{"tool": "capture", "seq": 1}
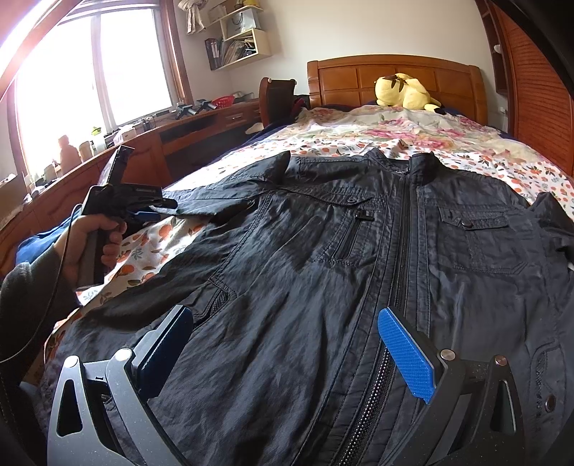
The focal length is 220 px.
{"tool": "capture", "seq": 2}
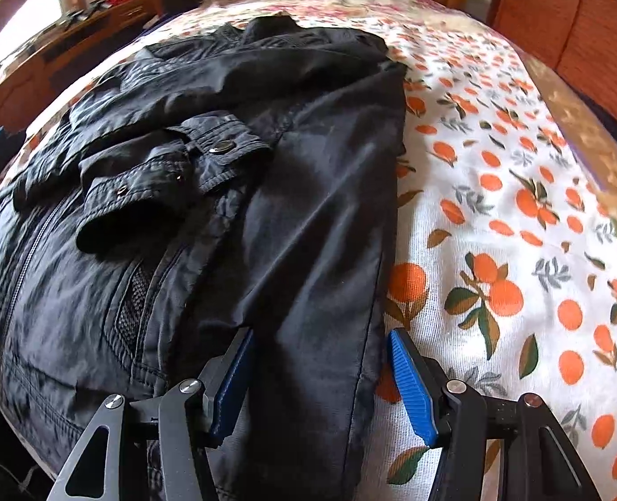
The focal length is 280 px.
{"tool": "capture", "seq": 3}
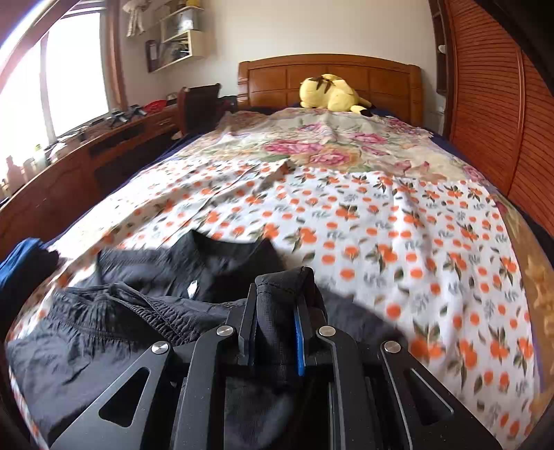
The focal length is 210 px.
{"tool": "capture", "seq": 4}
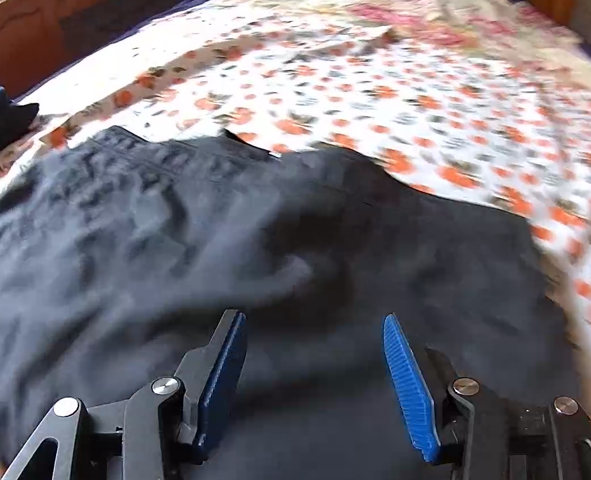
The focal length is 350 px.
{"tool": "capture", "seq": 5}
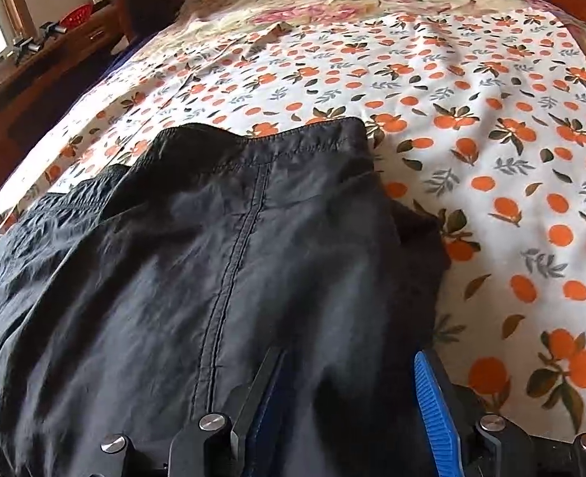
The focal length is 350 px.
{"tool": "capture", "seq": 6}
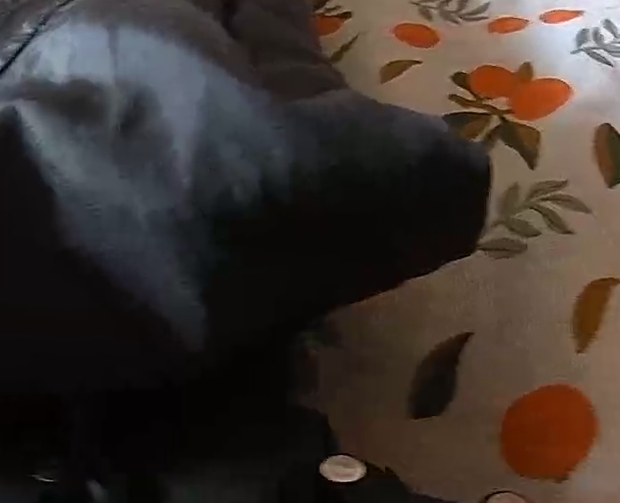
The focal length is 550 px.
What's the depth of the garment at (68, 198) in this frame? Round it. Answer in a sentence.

It's 9 centimeters away.

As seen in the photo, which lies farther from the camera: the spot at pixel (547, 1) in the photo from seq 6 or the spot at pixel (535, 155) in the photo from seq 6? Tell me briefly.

The spot at pixel (547, 1) in the photo from seq 6.

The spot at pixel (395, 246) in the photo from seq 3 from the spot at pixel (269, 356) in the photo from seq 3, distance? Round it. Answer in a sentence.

It's about 32 centimeters.

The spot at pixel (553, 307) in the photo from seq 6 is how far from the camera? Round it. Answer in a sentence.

It's 14 centimeters away.

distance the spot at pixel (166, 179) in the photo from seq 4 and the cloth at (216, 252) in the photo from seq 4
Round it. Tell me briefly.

Roughly 12 centimeters in a straight line.

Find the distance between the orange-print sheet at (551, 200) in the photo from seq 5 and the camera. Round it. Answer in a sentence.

That's 23 centimeters.

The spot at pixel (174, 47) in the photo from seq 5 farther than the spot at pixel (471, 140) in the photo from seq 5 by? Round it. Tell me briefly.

59 centimeters behind.

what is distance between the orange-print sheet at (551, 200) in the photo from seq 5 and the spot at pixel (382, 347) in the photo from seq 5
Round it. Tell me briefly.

About 22 centimeters apart.

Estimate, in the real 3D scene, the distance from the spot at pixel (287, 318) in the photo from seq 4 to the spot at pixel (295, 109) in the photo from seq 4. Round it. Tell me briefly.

approx 33 centimeters

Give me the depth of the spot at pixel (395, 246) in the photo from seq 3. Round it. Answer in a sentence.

It's 32 centimeters away.

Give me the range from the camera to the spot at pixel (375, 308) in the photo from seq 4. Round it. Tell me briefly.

Roughly 24 centimeters.

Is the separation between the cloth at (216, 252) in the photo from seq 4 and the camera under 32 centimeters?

yes

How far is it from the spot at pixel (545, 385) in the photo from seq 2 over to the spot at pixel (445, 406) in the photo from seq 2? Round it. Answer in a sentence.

They're about 11 centimeters apart.

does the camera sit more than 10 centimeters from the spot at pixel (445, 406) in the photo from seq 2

no

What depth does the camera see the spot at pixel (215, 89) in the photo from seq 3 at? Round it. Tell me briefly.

Looks like 115 centimeters.

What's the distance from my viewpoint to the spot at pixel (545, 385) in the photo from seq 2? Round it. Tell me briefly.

About 10 centimeters from the camera.

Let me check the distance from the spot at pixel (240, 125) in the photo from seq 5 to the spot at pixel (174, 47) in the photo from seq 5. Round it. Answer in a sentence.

That's roughly 70 centimeters.

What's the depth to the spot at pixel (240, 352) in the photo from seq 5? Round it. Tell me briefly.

Roughly 15 centimeters.

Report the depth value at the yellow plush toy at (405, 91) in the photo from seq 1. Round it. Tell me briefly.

About 100 centimeters.

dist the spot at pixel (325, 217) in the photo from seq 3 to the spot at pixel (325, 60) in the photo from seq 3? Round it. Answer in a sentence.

They're about 146 centimeters apart.

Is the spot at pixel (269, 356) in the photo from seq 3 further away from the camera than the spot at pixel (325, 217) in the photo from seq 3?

no

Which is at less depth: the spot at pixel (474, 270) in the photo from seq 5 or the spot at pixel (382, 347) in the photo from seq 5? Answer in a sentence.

The spot at pixel (382, 347) in the photo from seq 5 is closer to the camera.

